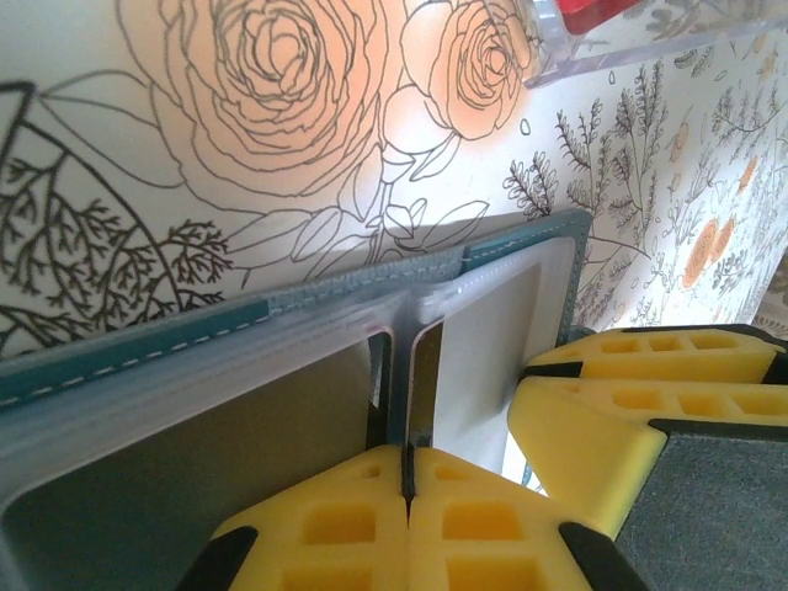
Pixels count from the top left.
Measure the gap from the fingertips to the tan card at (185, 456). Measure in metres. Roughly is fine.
Distance from the claw tips to the tan card at (185, 456) is estimated at 0.04 m.
